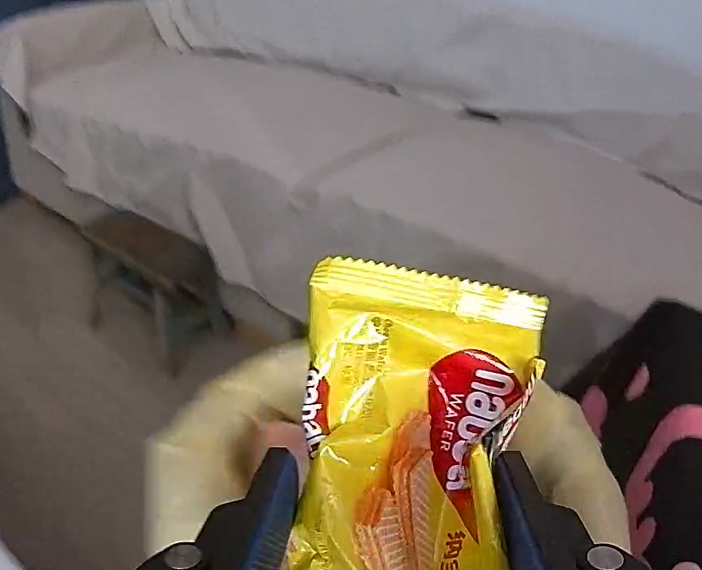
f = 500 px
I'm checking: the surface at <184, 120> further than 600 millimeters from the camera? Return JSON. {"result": true}
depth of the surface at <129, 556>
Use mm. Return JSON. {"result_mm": 636}
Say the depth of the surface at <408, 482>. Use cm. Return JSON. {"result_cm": 10.4}
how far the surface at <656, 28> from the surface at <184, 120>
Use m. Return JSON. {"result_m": 1.163}
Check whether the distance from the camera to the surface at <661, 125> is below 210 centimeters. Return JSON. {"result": true}
